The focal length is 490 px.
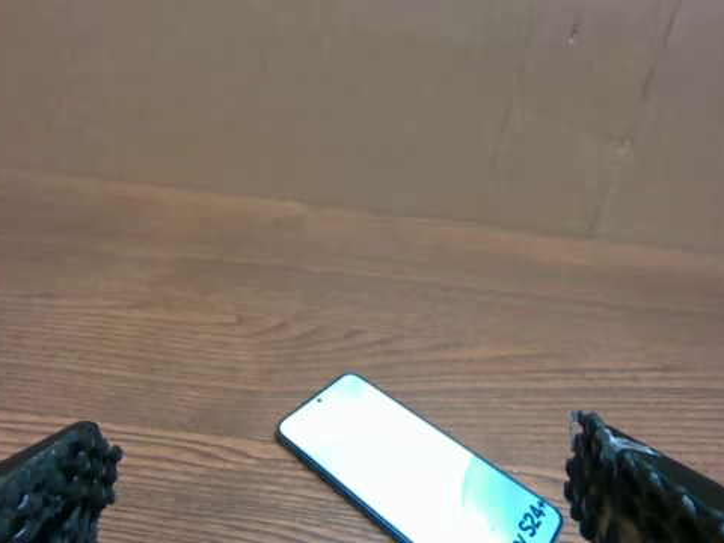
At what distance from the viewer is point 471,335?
41.9cm

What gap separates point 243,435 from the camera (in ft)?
0.976

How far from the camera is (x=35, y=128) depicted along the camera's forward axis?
58.1 cm

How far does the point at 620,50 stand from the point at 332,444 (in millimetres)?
519

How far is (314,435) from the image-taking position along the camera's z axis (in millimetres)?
296

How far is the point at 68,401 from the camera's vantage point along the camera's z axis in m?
0.301

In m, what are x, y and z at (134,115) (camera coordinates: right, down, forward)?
(-0.270, -0.186, 0.572)

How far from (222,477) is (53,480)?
0.213m

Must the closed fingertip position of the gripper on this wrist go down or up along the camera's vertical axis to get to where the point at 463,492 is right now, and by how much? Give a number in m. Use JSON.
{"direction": "down", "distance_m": 0.089}

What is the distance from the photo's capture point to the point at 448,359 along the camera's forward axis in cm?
38.8

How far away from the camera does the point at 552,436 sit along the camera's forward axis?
331 millimetres

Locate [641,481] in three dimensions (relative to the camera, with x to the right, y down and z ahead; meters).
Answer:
(0.044, 0.033, 0.077)

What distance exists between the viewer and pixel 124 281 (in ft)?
1.378

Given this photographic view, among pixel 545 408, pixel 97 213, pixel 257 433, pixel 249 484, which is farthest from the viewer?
pixel 97 213

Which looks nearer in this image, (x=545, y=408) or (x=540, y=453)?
(x=540, y=453)

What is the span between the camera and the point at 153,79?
0.553 meters

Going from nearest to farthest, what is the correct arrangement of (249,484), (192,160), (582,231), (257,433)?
(249,484), (257,433), (192,160), (582,231)

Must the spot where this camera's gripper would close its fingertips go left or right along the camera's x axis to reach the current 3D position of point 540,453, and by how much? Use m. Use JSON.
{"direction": "right", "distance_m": 0.119}

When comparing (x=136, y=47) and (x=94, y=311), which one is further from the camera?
(x=136, y=47)

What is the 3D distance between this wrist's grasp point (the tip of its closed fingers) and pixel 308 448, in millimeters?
206

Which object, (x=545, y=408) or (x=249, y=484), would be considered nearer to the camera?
(x=249, y=484)

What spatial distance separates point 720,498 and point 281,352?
1.061ft

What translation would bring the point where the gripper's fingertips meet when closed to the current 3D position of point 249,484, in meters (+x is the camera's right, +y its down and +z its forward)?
(-0.058, 0.085, 0.175)

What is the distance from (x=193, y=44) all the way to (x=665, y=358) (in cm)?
56.5

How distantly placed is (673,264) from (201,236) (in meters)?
0.553

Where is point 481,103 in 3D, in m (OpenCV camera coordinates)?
(0.137, -0.193, 0.567)

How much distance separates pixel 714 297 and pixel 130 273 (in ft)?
1.968
